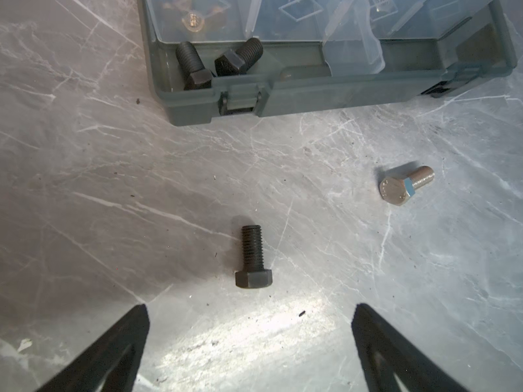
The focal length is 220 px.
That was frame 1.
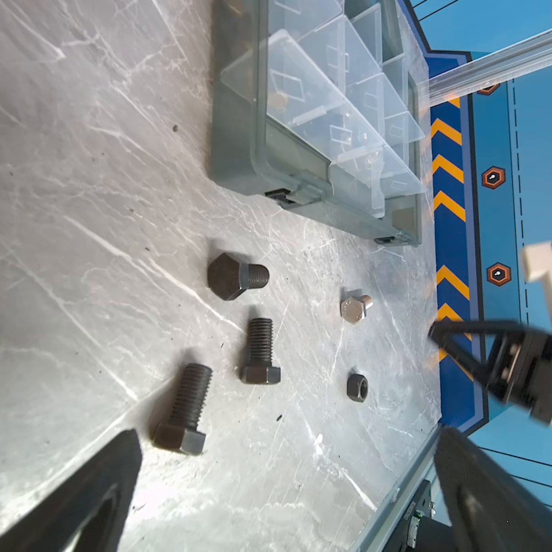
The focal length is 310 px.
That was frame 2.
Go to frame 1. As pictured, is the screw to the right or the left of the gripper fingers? right
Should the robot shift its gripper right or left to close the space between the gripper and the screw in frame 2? left
